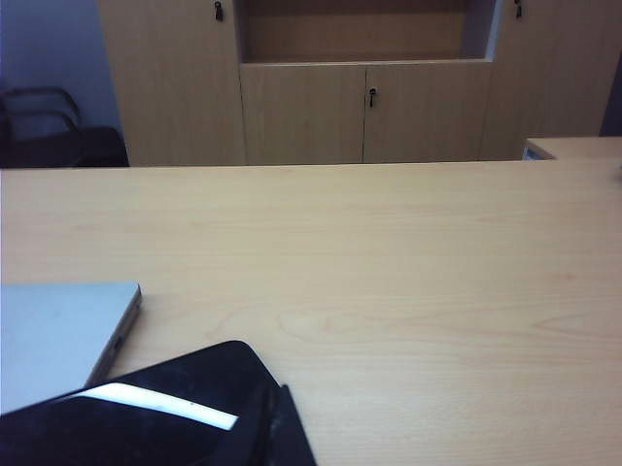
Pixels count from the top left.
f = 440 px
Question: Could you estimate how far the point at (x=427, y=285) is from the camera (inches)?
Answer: About 16.3 in.

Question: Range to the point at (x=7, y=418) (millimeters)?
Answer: Looks like 243 mm.

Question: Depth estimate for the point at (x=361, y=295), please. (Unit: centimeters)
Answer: Estimated at 40.1 cm.

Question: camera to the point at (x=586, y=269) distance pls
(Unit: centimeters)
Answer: I'd say 44.2 cm.

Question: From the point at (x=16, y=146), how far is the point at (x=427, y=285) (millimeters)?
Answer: That's roughly 2261 mm.

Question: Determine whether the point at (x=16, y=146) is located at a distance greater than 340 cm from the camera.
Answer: no

